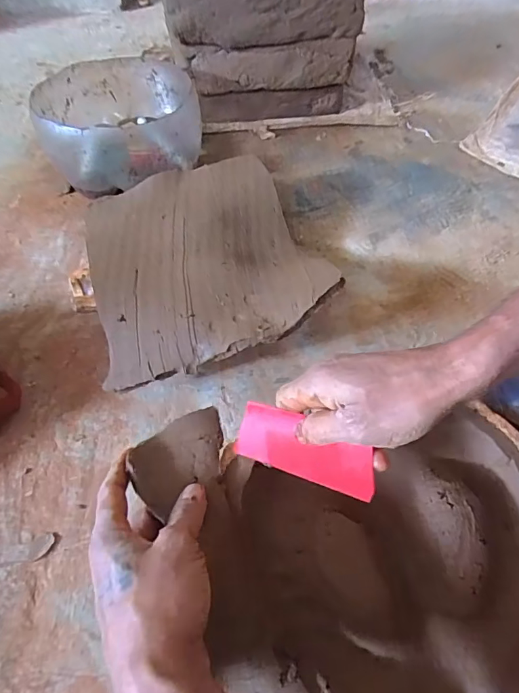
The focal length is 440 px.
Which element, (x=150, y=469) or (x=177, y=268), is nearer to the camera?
(x=150, y=469)

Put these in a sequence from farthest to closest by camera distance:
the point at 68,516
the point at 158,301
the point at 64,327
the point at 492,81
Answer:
the point at 492,81 > the point at 64,327 > the point at 158,301 > the point at 68,516

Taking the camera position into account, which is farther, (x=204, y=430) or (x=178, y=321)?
(x=178, y=321)

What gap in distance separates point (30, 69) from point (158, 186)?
29.13 inches

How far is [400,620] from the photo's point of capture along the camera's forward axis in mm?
309

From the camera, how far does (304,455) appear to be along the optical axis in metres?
0.34

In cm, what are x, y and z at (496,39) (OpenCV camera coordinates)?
(54.7, -70.6, 101.7)

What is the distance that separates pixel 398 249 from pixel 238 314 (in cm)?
28.4

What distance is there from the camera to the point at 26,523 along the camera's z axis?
0.40m

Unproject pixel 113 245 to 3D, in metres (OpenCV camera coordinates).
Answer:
(-0.177, -0.122, 0.536)

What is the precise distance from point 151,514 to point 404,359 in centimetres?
21.4

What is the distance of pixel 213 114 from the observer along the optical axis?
2.637 feet

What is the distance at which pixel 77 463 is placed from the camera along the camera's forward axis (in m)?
0.44

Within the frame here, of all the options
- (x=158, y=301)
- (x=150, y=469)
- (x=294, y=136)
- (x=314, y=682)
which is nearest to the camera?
(x=314, y=682)

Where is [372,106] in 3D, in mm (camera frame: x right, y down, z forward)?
(216, -459, 844)

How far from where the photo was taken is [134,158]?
604 mm

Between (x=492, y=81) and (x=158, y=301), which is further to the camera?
(x=492, y=81)

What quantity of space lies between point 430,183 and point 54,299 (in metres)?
0.58

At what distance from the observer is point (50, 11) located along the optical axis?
1257mm

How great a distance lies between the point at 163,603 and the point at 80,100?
775 mm

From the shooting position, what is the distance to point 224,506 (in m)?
0.34

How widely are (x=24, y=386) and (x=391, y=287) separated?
455 mm

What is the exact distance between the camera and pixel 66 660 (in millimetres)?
342
